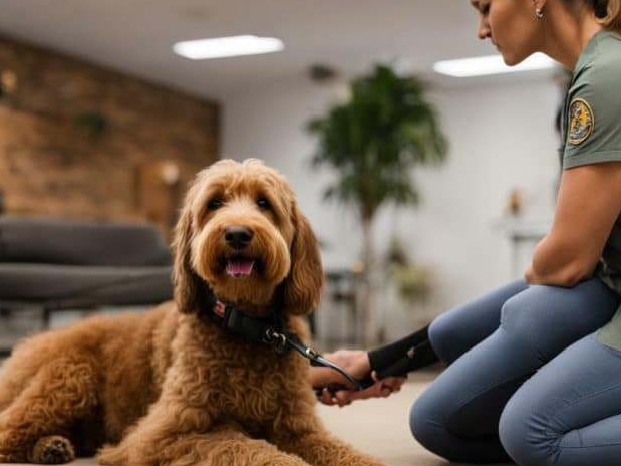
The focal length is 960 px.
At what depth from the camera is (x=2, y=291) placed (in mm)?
5398

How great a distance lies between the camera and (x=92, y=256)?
606 centimetres

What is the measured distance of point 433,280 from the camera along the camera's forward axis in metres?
11.9

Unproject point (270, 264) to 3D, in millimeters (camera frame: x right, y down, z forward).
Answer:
(-85, 67, 2021)

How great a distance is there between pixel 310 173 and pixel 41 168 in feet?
12.5

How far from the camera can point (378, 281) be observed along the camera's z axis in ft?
38.1

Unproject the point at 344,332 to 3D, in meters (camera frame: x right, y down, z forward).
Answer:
(0.41, 1.20, 11.48)

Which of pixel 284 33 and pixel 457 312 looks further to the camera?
pixel 284 33

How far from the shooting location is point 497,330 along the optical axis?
2213mm

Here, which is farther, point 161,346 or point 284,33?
point 284,33

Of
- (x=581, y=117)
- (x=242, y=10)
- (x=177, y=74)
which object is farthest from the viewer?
(x=177, y=74)

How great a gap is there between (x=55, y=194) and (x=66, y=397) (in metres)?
7.98

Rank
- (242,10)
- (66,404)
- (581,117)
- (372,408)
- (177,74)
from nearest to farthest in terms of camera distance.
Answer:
(581,117), (66,404), (372,408), (242,10), (177,74)

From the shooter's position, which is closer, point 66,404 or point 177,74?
point 66,404

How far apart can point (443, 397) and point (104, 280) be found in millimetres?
3852

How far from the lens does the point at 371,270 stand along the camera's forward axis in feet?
33.8

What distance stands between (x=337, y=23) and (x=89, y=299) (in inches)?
182

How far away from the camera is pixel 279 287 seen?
7.08 feet

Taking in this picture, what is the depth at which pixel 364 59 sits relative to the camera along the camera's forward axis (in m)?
10.8

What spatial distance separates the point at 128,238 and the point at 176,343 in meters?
4.16

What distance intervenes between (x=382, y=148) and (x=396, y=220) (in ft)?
8.27

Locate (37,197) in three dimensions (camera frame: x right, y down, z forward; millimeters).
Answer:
(-2802, -366, 9724)

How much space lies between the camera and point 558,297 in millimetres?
2119
